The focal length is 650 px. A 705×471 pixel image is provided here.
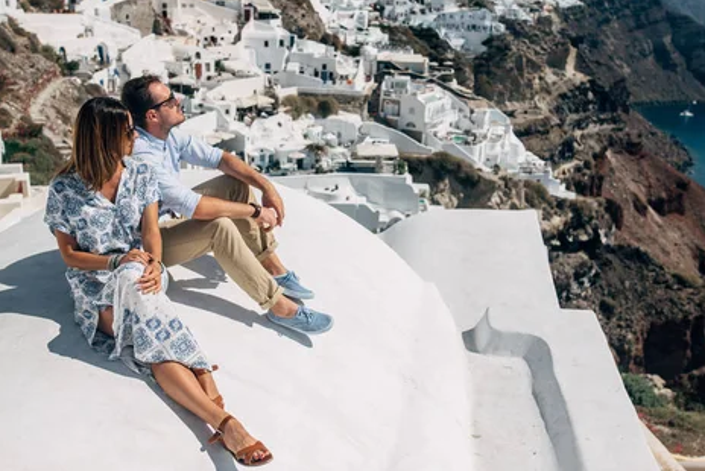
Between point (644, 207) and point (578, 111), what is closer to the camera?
point (644, 207)

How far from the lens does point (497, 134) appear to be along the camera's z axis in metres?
34.4

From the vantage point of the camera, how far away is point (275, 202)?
3806 mm

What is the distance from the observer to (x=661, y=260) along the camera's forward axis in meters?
36.7

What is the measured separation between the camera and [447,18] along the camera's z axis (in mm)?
60011

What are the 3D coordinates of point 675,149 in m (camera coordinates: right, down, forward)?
(32.02, -8.53, 63.90)

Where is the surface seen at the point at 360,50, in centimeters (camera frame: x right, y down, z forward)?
(55, -1219, 4226)

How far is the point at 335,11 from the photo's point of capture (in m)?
52.8

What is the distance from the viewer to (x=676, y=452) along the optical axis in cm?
759

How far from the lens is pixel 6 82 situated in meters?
20.1

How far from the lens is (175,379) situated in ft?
9.09

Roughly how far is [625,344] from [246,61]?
23277 mm

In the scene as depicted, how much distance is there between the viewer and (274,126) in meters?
27.1

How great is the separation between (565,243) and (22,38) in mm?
25497

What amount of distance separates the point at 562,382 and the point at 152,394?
275 cm

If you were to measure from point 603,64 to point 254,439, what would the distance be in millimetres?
76251

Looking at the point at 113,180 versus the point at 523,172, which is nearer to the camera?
the point at 113,180

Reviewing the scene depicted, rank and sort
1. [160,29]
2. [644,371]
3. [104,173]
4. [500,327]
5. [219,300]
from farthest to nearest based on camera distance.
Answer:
[160,29] → [644,371] → [500,327] → [219,300] → [104,173]

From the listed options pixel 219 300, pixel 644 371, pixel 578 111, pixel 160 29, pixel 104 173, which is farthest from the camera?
pixel 578 111

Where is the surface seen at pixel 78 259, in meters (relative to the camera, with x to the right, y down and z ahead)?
(-1.24, 0.11, 2.93)

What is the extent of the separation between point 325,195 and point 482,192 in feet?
39.2

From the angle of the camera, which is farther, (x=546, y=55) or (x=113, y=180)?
(x=546, y=55)

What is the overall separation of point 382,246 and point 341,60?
32090 millimetres
